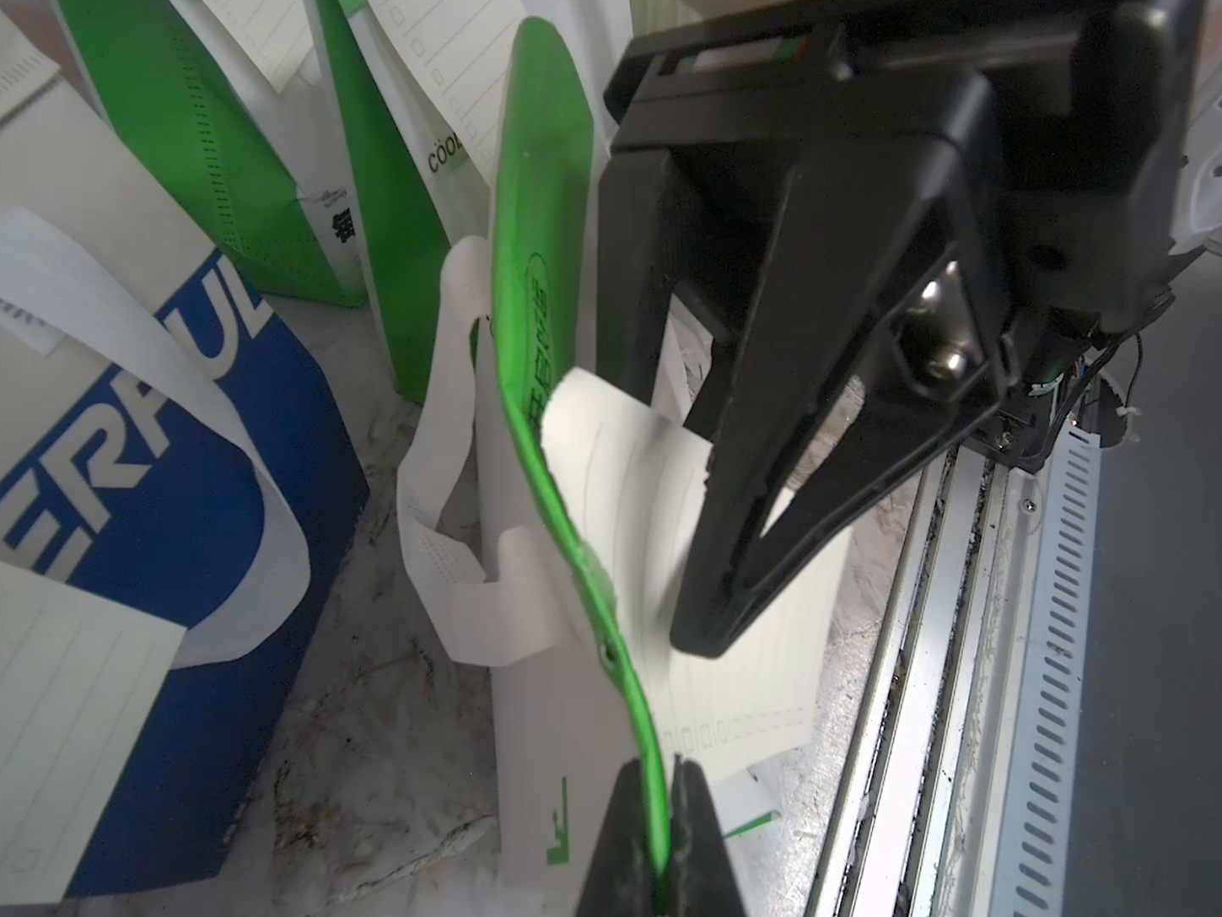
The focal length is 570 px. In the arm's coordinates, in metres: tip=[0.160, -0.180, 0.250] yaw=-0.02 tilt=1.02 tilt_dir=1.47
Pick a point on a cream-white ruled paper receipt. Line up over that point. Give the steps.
Cream-white ruled paper receipt: at (14, 671)
Where the gripper would land: (605, 826)
Gap right in the picture: about -0.161 m
Gap up in the picture: about 0.029 m
Picture right, in the arm's axes = (cos(yaw), sin(yaw)) = (cos(-0.02), sin(-0.02)) = (1.000, -0.020)
Picture up, in the arm's axes = (-sin(yaw), cos(yaw)) = (0.020, 1.000)
Move = gap right * picture right + gap up * picture up = -0.161 * (1.000, -0.020) + 0.029 * (0.020, 1.000) = (-0.160, 0.032) m
Goal = tip + move = (0.160, -0.180) + (-0.160, 0.032) = (0.000, -0.148) m
Length of the move = sqrt((-0.160)^2 + 0.032^2) = 0.163 m
Lined up before moving (within 0.02 m)? 0.163 >= 0.02, so no
